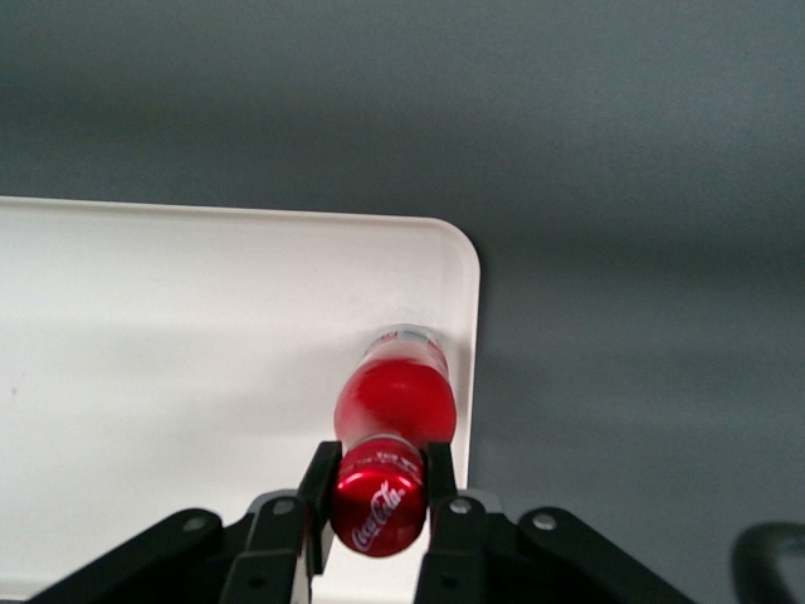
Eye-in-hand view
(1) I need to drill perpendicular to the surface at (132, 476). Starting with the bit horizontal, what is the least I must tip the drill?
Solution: 90°
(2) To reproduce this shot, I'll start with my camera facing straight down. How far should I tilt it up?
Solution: 2°
